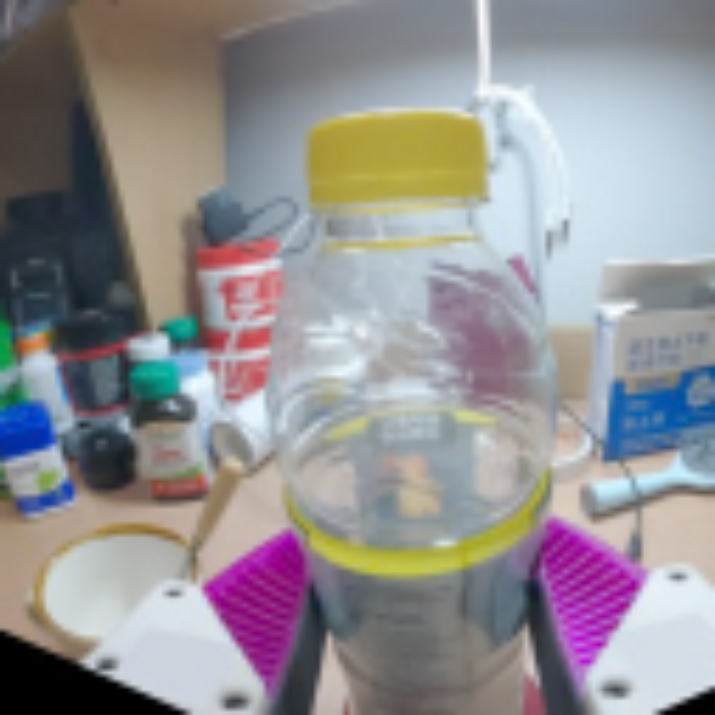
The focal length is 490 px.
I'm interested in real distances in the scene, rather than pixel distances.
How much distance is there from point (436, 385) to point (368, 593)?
0.046 m

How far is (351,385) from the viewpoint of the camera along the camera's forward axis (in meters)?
0.080

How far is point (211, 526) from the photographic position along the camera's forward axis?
0.707ft

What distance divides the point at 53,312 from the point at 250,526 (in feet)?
1.407

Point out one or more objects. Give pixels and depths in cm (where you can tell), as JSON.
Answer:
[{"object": "small round dish", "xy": [109, 577], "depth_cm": 22.7}, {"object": "blue box", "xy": [667, 374], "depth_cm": 34.8}, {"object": "yellow cap", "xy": [396, 166], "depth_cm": 7.6}, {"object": "clear plastic bottle", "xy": [413, 425]}]

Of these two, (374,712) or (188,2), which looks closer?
(374,712)

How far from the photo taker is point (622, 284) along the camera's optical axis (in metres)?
0.352

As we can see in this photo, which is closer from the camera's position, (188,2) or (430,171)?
(430,171)

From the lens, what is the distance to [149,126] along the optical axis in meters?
0.472

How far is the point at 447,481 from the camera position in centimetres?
8.0

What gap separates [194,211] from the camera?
57.2cm

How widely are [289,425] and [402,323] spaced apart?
2.8 centimetres

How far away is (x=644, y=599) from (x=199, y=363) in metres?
0.442

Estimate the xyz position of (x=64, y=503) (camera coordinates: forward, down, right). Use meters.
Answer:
(0.368, 0.134, -0.267)

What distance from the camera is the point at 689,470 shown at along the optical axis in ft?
1.024

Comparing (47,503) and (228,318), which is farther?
(228,318)

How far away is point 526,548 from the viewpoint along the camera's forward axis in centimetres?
9.5

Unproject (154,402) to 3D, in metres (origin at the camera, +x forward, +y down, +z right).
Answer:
(0.365, 0.037, -0.161)
